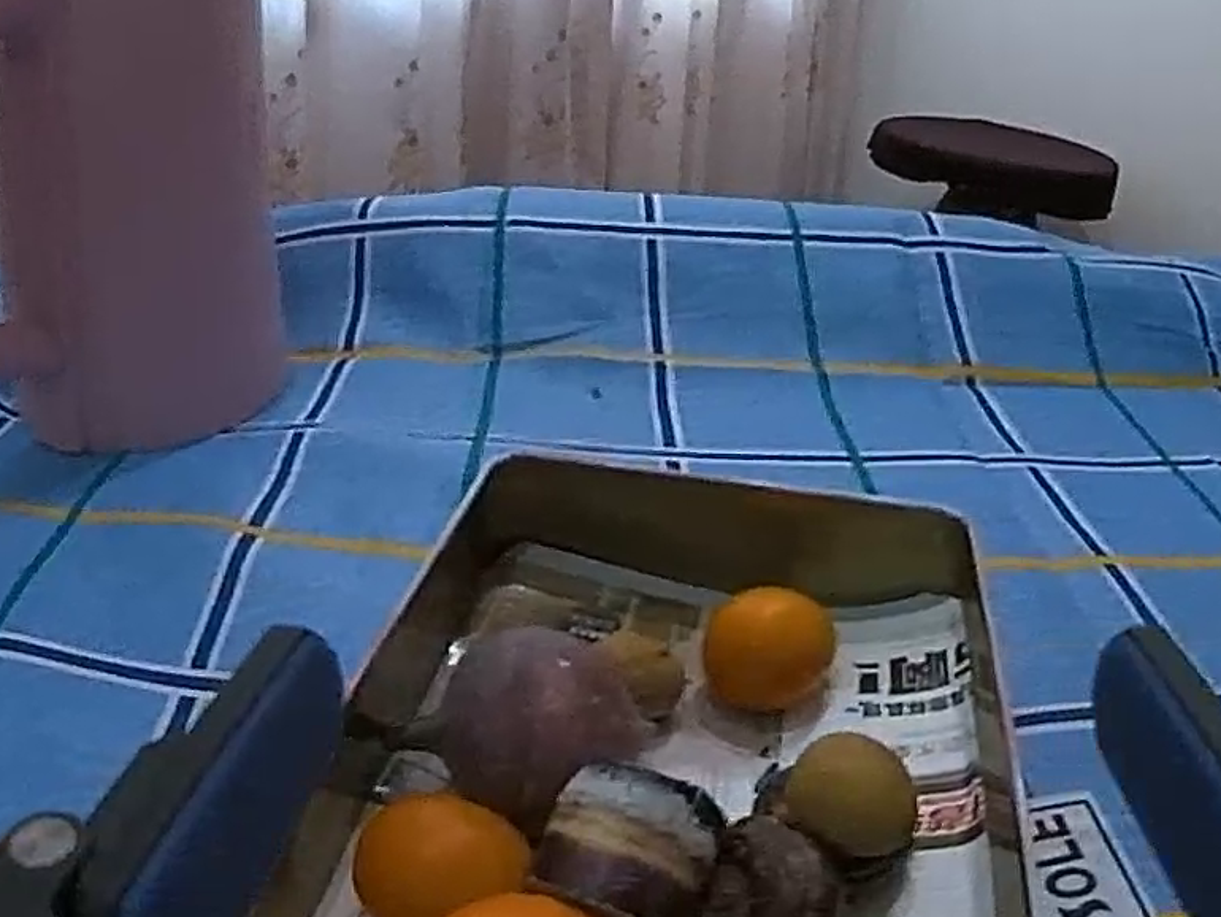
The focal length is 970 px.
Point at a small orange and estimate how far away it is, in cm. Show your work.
Position in the image: (771, 648)
Endpoints: (702, 646), (834, 656)
Size in the image = √((834 - 702)² + (656 - 646)²) = 132 px
Real size ≈ 3.7 cm
Depth = focal length × real size / size in the image = 970 × 3.7 / 132 = 27.2 cm
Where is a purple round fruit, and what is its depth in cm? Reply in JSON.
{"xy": [536, 719], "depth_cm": 19.6}
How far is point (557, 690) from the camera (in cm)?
20.1
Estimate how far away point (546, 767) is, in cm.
19.2
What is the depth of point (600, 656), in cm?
21.7
